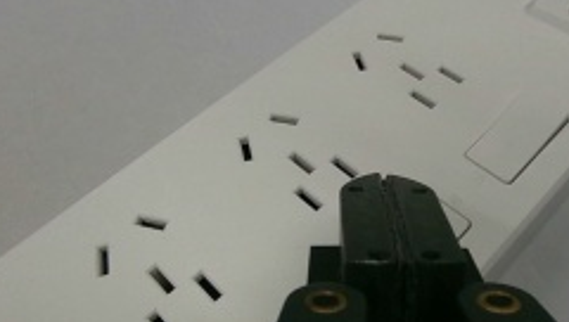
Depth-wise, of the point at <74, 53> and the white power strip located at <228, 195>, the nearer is the white power strip located at <228, 195>.
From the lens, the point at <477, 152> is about 13 centimeters away.
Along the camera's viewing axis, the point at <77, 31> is 21 centimeters out.
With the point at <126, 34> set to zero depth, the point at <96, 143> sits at -3 centimeters.
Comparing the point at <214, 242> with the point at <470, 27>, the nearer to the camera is the point at <214, 242>.
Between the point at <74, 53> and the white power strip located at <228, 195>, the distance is 11 centimeters.
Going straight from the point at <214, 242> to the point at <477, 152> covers 7 centimeters.
